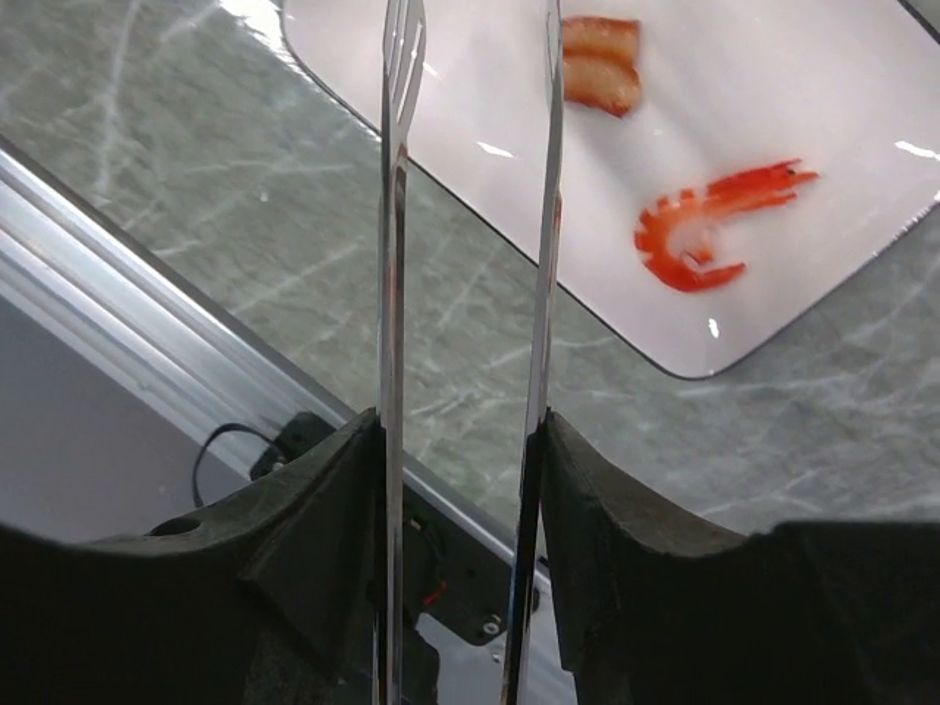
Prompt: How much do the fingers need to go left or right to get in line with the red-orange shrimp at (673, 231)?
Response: right 8.8 cm

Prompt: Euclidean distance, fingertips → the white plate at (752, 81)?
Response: around 18.4 cm

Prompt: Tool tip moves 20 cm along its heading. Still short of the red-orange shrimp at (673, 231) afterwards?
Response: no

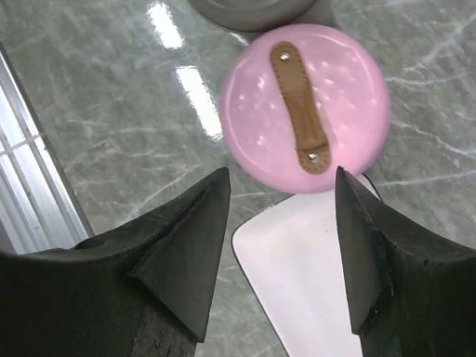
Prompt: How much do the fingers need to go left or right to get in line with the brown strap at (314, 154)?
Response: right 1.8 cm

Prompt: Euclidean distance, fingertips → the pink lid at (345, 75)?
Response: around 9.6 cm

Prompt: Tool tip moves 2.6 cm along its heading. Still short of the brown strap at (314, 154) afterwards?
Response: yes

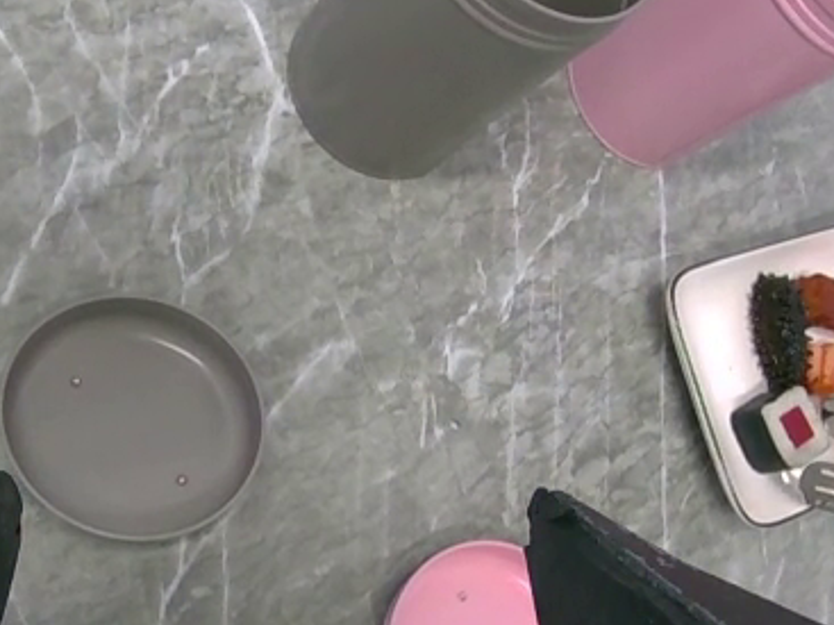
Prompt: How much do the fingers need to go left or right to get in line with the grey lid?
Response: left 7.5 cm

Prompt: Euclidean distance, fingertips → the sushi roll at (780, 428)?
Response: around 44.9 cm

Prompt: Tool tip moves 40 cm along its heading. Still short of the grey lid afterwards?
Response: no

